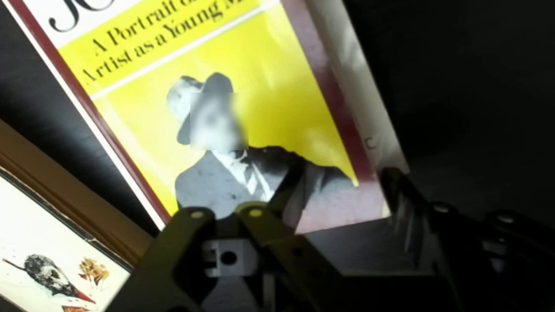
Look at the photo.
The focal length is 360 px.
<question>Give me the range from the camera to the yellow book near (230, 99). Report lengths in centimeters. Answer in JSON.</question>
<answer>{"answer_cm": 14.7}</answer>
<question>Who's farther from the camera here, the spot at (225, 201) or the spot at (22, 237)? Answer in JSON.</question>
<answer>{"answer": "spot at (22, 237)"}</answer>
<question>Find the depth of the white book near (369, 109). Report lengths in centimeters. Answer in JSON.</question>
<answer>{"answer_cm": 14.8}</answer>
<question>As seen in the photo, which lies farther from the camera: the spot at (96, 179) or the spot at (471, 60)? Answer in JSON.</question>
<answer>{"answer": "spot at (96, 179)"}</answer>
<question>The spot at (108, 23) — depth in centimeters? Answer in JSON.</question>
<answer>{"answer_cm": 14.0}</answer>
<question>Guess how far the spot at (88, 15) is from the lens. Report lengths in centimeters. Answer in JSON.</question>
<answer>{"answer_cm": 14.1}</answer>
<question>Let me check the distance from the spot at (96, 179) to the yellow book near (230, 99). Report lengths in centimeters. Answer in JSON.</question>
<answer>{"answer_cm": 10.7}</answer>
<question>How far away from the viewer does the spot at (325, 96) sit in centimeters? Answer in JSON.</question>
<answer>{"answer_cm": 14.1}</answer>
